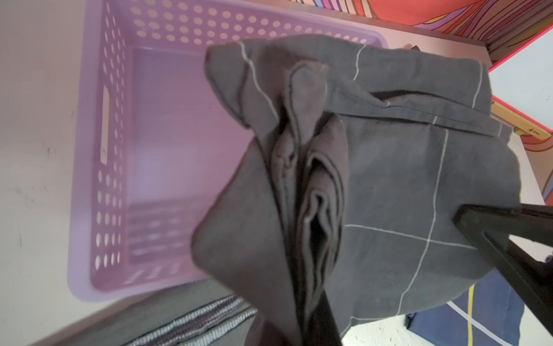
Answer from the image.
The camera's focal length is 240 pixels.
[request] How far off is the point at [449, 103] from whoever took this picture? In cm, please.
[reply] 15.2 centimetres
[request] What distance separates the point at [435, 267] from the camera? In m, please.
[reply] 0.176 metres
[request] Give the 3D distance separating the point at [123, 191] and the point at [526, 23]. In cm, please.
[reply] 88.3 centimetres
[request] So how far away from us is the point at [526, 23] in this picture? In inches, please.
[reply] 20.4 inches
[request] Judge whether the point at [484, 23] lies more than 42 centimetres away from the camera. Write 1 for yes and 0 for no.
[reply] 1
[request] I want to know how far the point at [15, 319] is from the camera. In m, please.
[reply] 0.229 metres
